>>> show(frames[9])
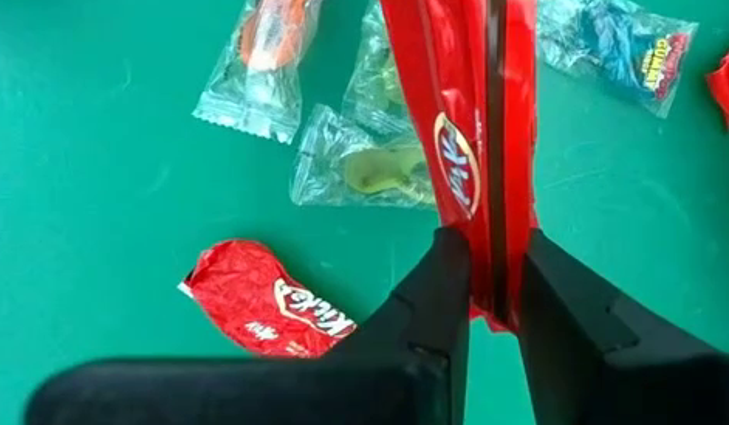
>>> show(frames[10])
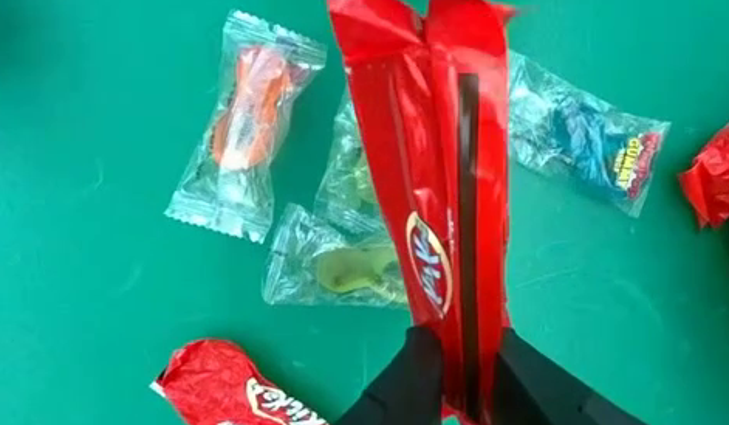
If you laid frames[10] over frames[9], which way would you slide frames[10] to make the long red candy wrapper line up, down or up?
up
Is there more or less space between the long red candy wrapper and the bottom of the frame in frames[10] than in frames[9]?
less
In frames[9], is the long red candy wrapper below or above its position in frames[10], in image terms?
above
